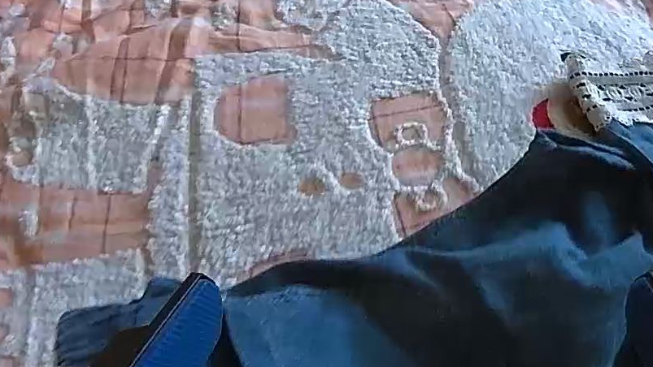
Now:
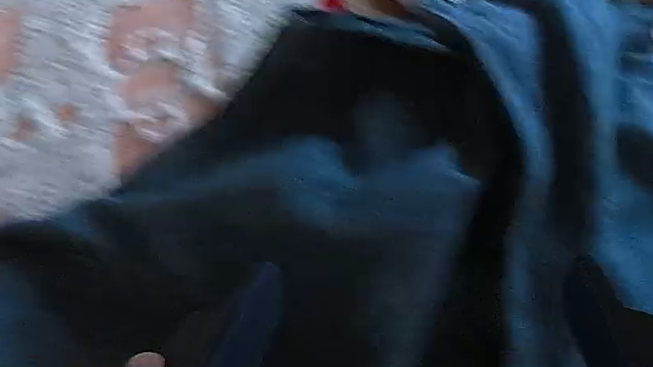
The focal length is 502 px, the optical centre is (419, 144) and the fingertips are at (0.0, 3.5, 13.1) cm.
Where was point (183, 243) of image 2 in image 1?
[491, 285]
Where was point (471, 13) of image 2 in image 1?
[644, 139]
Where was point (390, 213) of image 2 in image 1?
[615, 276]
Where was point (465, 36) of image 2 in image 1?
[646, 158]
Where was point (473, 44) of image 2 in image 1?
[652, 165]
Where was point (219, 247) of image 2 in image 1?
[525, 290]
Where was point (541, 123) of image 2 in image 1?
out of view
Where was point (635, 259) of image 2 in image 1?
out of view
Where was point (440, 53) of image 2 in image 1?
[631, 170]
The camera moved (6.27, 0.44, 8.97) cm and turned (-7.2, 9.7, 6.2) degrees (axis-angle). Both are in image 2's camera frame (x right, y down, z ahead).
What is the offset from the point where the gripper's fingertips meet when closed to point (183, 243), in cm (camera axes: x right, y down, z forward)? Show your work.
In image 1: (491, 285)
Lens distortion: too large to triangulate
Estimated depth ~ 12.0 cm
Right of the camera ~ -6.2 cm
Down from the camera ~ 2.6 cm
From the fingertips = (right, down, depth) - fingertips = (-6.2, 2.6, 12.0) - (0.0, 3.5, 13.1) = (-6.2, -0.9, -1.1) cm
Is that point where the fingertips would close? no
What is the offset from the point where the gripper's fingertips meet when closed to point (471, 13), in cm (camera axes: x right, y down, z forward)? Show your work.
In image 1: (644, 139)
Lens distortion: too large to triangulate
Estimated depth ~ 20.7 cm
Right of the camera = (x - centre x) * depth / focal length = (471 - 419) * 20.7 / 502 = 2.1 cm
Down from the camera = (y - centre y) * depth / focal length = (13 - 144) * 20.7 / 502 = -5.4 cm
From the fingertips = (right, down, depth) - fingertips = (2.1, -5.4, 20.7) - (0.0, 3.5, 13.1) = (2.1, -8.9, 7.6) cm
Is that point where the fingertips would close? no
